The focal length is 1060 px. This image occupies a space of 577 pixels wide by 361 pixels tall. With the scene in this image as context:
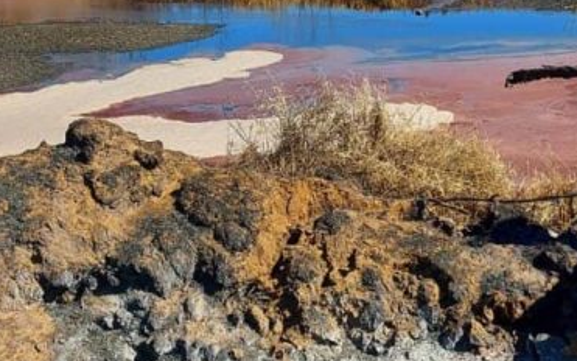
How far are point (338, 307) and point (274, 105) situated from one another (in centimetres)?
379

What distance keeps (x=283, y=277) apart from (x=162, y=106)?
8.58 metres

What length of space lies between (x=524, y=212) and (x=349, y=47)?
11511 mm

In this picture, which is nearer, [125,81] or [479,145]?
[479,145]

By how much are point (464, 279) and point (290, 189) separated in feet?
3.87

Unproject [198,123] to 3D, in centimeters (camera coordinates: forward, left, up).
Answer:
(1233, 104, 66)

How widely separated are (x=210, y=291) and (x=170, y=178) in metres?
0.75

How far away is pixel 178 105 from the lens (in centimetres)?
1350

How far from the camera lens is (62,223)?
5178mm

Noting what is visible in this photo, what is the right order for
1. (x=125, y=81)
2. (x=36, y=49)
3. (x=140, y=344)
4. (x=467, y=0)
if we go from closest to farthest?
1. (x=140, y=344)
2. (x=125, y=81)
3. (x=36, y=49)
4. (x=467, y=0)

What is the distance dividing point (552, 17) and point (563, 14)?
38cm

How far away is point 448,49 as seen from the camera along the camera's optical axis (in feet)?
54.9

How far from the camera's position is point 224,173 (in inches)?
223

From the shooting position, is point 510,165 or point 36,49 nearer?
point 510,165

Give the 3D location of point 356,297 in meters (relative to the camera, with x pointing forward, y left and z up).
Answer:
(5.00, -0.32, -0.55)

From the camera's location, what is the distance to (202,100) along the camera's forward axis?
1368 cm

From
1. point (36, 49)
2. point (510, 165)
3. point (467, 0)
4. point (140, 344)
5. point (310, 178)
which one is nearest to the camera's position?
point (140, 344)

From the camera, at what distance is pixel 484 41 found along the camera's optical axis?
17315 millimetres

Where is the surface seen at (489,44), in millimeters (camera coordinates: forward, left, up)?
(16974, -3263, 2211)

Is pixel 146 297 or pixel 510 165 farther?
pixel 510 165

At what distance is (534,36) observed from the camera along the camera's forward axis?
17557 millimetres

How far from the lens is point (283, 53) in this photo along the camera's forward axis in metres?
17.1

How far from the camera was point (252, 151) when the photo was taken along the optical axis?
7911 millimetres
